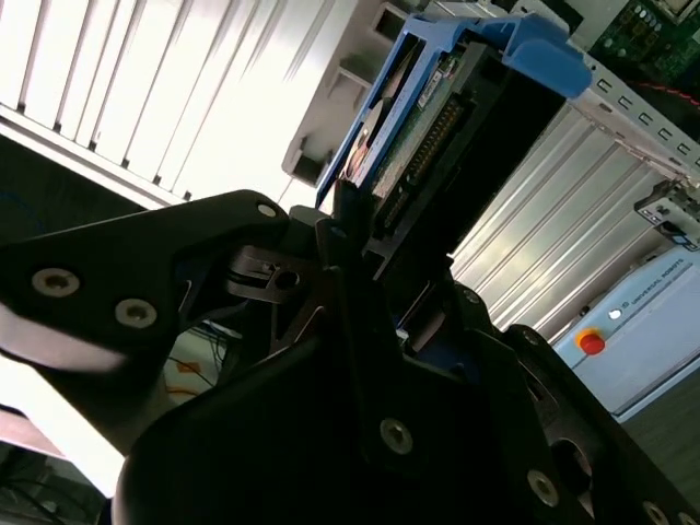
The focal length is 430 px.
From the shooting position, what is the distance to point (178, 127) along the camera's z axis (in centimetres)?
49.3

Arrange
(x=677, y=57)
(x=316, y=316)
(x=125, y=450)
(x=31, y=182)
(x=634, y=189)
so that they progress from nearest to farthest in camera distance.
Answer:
(x=125, y=450) → (x=316, y=316) → (x=677, y=57) → (x=634, y=189) → (x=31, y=182)

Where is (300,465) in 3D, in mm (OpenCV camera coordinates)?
(-7, 30, 63)

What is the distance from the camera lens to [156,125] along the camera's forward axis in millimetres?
491

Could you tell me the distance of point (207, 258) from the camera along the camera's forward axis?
0.094m

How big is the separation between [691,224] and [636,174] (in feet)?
0.439

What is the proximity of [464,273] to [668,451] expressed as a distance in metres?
2.380

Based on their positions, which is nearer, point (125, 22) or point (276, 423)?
point (276, 423)

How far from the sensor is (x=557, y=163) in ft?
1.681

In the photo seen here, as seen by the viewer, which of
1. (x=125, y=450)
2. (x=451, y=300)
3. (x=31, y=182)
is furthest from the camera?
(x=31, y=182)

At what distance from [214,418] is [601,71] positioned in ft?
1.130

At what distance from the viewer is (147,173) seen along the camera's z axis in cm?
52.1

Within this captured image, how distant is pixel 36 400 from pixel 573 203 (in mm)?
583

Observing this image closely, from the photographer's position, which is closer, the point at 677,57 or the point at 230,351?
the point at 677,57

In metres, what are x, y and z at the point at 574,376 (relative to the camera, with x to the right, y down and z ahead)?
(0.061, 0.031, 0.115)

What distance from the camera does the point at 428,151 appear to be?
0.389 ft

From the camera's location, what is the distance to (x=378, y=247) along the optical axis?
0.429 feet

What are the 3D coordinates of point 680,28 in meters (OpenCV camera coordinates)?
(0.326, -0.227, 0.422)

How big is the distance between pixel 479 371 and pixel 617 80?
1.002ft

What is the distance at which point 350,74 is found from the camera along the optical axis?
0.421m

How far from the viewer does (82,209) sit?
4.642 ft

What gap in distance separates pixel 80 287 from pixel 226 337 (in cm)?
148.2

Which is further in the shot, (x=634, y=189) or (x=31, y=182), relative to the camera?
(x=31, y=182)
